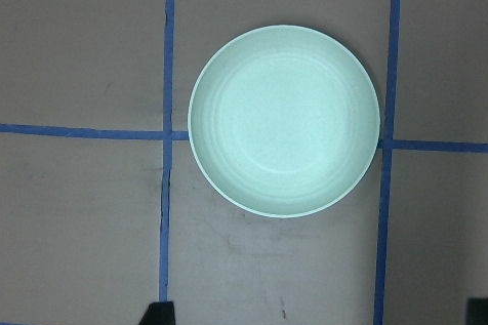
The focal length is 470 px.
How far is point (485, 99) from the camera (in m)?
0.496
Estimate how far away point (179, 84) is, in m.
0.528
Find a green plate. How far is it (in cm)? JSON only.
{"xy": [285, 118], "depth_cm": 51.4}
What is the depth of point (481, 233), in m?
0.503
